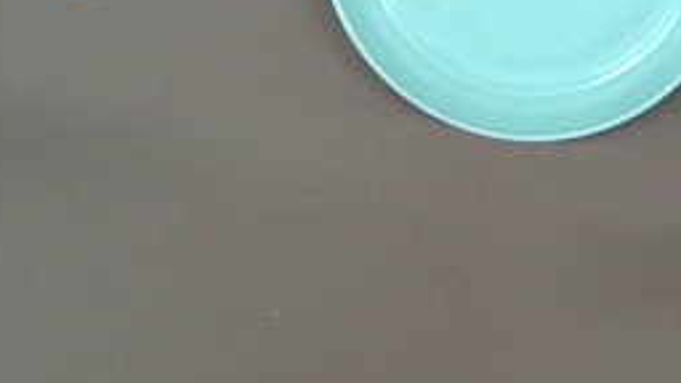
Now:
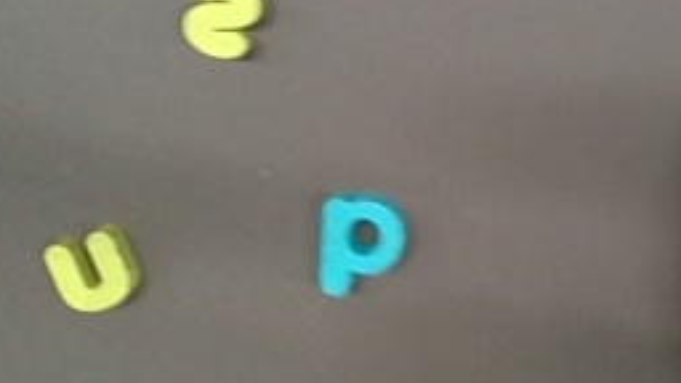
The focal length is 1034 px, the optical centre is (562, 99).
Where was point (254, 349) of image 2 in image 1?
[39, 32]
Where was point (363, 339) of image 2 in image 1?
[106, 18]
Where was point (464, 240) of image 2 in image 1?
out of view
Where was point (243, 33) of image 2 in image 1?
out of view
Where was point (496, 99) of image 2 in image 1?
out of view
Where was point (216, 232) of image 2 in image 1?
out of view
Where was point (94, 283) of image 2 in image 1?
out of view
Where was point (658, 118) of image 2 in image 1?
out of view
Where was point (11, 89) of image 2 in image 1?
out of view
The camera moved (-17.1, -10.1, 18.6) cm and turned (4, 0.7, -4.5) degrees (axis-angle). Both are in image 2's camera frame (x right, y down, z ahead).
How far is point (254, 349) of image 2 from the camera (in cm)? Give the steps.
Match in image 1: (39, 32)
Lens distortion: small
Without the rotation = (39, 32) rotated by (-4, -0.7, 4.5) degrees = (29, 63)
Shift in y = 63 - 349 = -286 px
Pixels from centre = 63 - 99 = -36 px
Depth = (focal length * move down - pixels from centre * move ahead) / shift = (1034 * (-10.1) - (-36) * 18.6) / (-286) = (-10443.4 - (-669.6)) / (-286) = -9773.8 / (-286) = 34.2 cm
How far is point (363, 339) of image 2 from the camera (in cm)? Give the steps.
Match in image 1: (106, 18)
Lens distortion: small
Without the rotation = (106, 18) rotated by (-4, -0.7, 4.5) degrees = (98, 54)
Shift in y = 54 - 339 = -285 px
Pixels from centre = 54 - 99 = -45 px
Depth = (focal length * move down - pixels from centre * move ahead) / shift = (1034 * (-10.1) - (-45) * 18.6) / (-285) = (-10443.4 - (-837)) / (-285) = -9606.4 / (-285) = 33.7 cm
